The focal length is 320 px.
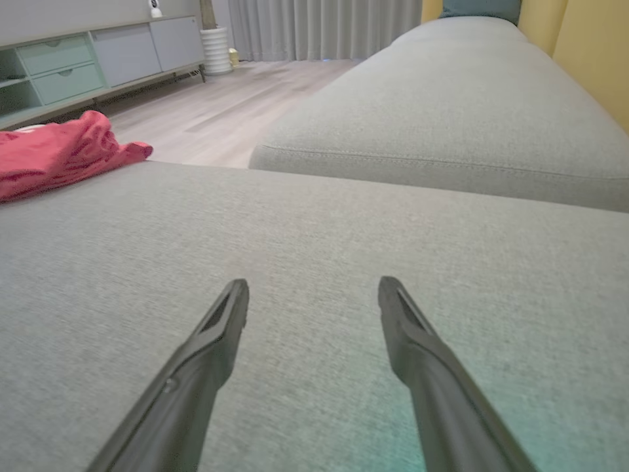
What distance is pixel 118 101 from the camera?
2.547 metres

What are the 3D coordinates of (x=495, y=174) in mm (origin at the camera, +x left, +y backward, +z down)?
(-220, -399, -75)

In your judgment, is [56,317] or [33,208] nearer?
[56,317]

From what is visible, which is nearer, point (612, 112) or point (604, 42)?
point (612, 112)

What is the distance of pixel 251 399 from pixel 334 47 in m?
3.844

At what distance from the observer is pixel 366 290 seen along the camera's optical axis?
16.3 centimetres

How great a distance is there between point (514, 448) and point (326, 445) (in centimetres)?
6.9

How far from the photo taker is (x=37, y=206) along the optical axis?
0.963 feet

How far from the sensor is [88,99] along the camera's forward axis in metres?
2.207

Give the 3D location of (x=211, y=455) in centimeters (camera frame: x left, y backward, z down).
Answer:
(3.5, -10.3, 7.5)

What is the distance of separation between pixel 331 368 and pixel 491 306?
82mm

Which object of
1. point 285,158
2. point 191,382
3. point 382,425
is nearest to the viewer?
point 191,382

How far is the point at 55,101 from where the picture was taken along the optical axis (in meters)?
1.830

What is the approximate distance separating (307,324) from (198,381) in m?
0.081

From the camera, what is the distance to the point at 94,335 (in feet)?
0.498

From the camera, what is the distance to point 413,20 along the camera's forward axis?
10.114ft

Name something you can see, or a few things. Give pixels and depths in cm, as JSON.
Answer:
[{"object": "cabinet", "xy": [19, 73], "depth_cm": 168.0}]

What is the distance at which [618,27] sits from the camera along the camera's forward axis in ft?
2.049
